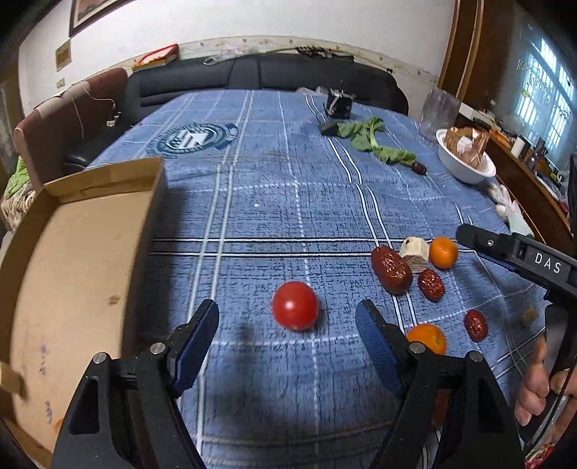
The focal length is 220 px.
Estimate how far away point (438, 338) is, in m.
0.114
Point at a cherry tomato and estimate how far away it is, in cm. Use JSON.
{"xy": [295, 303], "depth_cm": 12.9}
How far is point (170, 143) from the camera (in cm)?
29.7
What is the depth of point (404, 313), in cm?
15.5
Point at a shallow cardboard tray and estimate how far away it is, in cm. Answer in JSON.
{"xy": [101, 220], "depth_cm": 17.9}
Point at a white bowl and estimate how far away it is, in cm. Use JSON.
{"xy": [467, 175], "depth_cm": 29.3}
